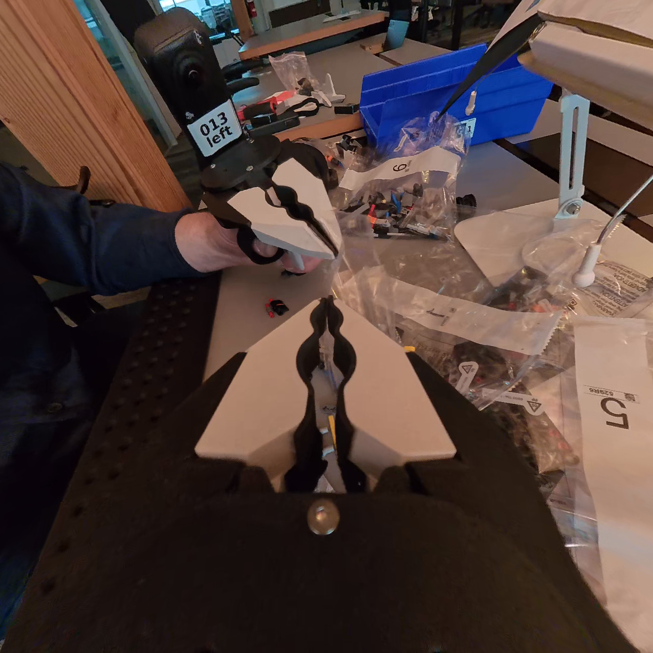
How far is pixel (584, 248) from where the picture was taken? The camera sees pixel (584, 248) at a depth of 0.260 metres.
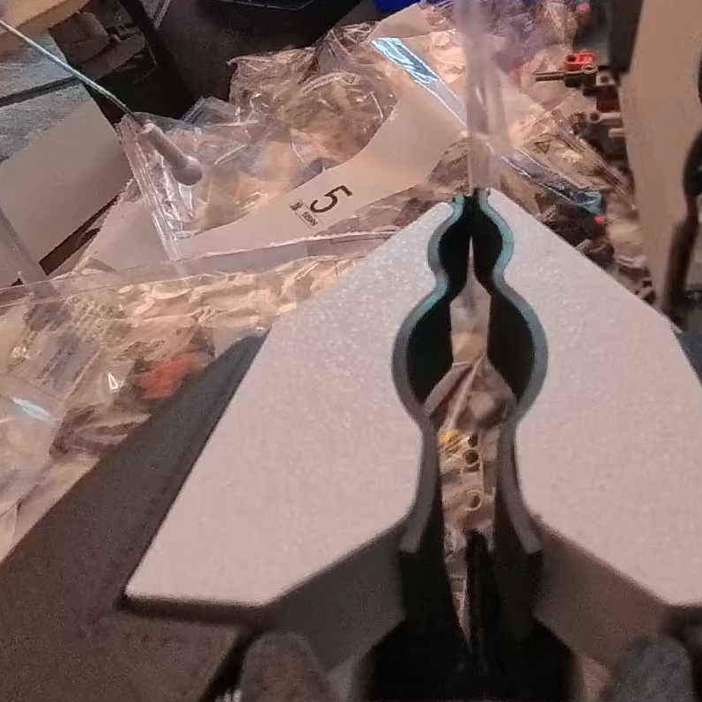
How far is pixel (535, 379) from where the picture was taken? The camera sees pixel (535, 379) at a depth of 0.089 metres.
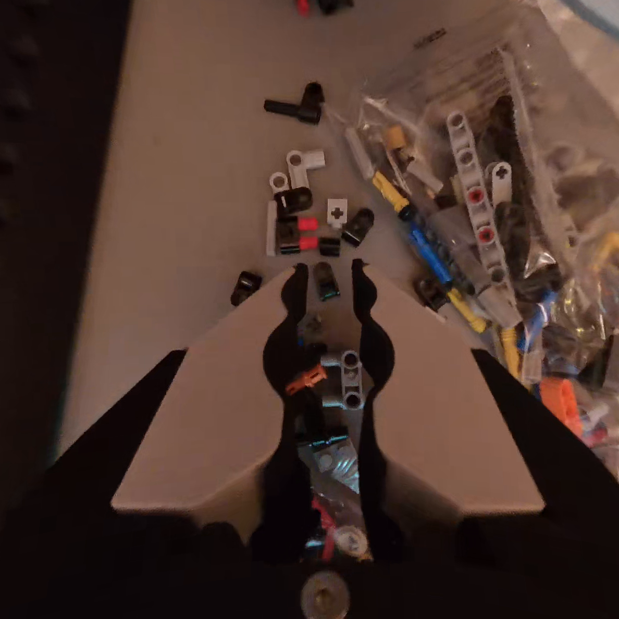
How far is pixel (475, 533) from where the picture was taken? The camera sees pixel (475, 533) at a depth of 0.060 metres.
